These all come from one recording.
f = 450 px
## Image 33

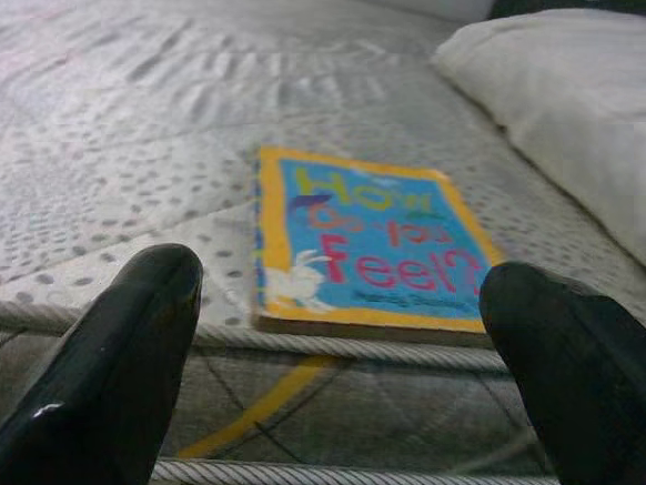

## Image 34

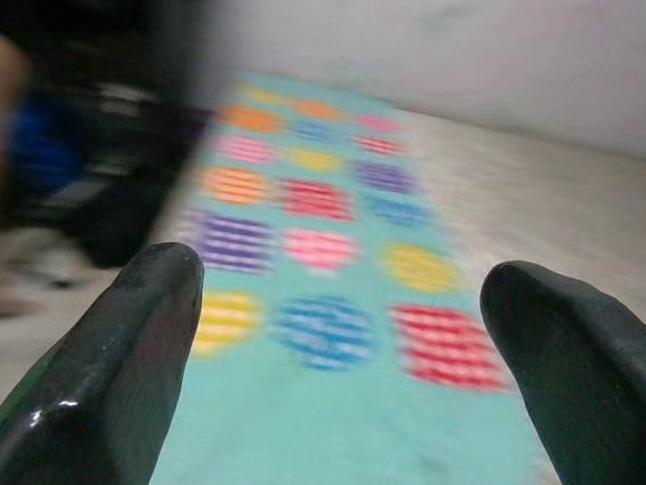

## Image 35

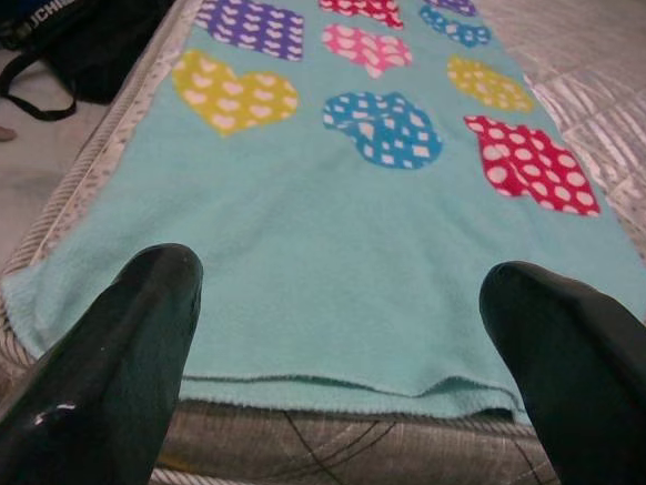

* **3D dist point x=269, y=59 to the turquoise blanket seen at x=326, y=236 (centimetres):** 26.0
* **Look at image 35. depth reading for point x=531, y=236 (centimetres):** 41.2
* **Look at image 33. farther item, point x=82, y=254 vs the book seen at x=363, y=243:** book seen at x=363, y=243
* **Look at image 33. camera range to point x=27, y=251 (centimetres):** 23.2
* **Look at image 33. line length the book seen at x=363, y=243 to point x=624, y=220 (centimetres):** 25.2
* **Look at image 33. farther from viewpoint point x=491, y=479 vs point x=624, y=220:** point x=624, y=220
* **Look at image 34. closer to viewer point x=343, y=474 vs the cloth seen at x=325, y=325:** point x=343, y=474
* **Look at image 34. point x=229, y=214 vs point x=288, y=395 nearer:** point x=288, y=395
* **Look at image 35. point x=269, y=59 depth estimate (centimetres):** 49.4
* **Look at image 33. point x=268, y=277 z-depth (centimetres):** 24.6
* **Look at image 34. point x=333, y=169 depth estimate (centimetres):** 100.0
